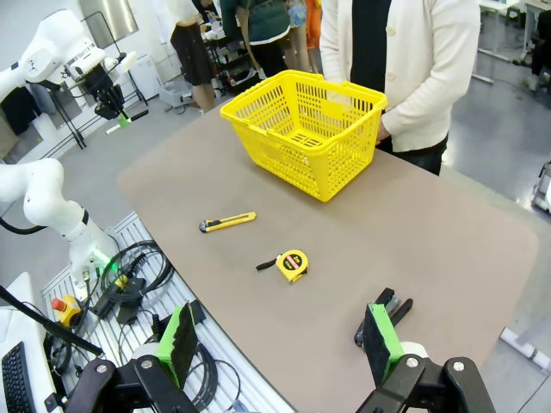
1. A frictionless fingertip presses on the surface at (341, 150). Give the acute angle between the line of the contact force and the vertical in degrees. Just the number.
79
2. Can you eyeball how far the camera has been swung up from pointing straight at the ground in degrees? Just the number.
44
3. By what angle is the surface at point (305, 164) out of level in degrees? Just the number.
83
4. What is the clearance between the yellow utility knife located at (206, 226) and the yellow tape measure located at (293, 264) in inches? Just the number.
5.2
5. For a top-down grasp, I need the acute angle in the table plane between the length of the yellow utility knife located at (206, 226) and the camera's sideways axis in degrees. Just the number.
3
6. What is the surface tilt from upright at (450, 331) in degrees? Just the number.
90
